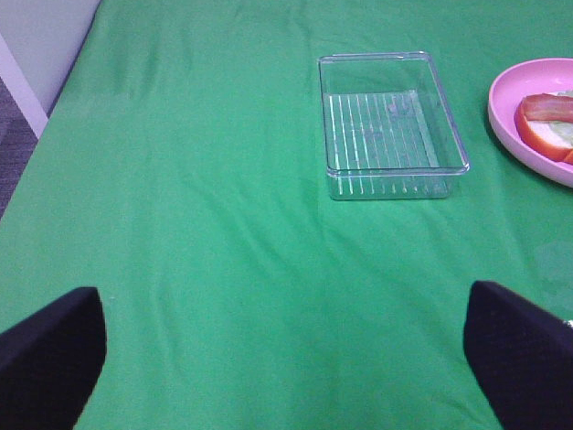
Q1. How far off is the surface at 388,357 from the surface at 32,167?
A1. ~16.5 in.

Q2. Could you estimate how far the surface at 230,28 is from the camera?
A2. ~26.2 in.

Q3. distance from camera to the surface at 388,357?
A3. ~14.3 in.

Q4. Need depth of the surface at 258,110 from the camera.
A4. ~21.7 in.

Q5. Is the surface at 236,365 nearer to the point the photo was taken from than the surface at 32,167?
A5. Yes.

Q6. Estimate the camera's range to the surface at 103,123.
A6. ~21.3 in.

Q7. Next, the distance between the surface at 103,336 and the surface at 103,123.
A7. ~18.7 in.

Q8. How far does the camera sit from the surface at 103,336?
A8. ~4.8 in.

